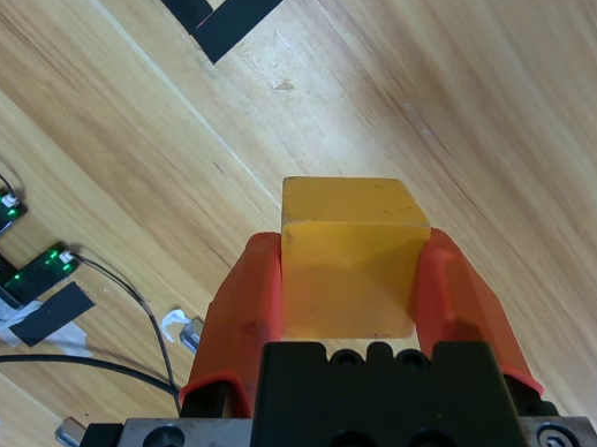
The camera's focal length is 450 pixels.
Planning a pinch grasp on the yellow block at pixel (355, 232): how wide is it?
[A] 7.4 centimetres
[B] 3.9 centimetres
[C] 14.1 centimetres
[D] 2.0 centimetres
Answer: B
